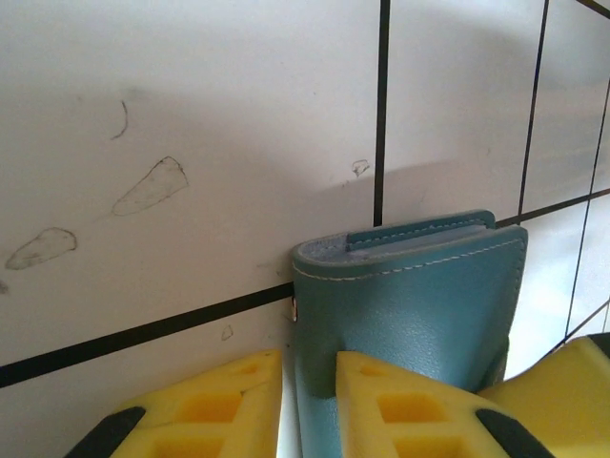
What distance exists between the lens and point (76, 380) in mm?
71

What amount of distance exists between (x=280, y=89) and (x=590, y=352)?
10.1 cm

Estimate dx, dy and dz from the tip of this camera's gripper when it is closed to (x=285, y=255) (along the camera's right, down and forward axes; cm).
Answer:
(-0.6, -2.8, 0.2)

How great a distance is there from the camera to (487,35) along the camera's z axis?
13.3cm

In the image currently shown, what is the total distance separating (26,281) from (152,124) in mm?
35

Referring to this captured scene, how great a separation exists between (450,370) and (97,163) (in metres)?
0.11

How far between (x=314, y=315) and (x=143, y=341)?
1.49 inches

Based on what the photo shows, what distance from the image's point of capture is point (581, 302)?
26.9 cm

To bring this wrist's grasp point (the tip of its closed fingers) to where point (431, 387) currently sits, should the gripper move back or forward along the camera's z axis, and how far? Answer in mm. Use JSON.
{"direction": "back", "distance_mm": 23}

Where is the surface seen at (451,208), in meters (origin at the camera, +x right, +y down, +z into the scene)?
(0.055, -0.008, 0.139)

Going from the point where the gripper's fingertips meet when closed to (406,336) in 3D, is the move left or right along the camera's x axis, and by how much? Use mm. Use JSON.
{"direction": "right", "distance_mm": 26}

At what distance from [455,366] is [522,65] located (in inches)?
4.85

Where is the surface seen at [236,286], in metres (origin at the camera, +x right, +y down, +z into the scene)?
(-0.016, 0.013, 0.089)

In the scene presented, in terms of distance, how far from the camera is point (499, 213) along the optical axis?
16.4cm

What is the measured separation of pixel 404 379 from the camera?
7.4 centimetres

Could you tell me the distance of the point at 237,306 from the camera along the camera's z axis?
0.09 m

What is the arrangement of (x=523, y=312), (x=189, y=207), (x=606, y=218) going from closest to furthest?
(x=189, y=207), (x=523, y=312), (x=606, y=218)

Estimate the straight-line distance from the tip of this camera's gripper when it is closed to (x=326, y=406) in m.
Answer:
0.01

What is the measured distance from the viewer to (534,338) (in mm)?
221

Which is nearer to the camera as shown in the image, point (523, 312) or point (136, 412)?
point (136, 412)

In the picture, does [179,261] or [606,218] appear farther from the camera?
[606,218]

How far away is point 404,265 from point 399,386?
29mm

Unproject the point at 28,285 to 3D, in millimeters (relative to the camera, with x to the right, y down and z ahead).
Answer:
(-47, 9, 63)

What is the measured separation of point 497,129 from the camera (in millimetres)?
149

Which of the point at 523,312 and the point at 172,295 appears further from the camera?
the point at 523,312

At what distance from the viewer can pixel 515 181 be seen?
0.17m

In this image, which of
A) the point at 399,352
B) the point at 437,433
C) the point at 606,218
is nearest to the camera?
the point at 437,433
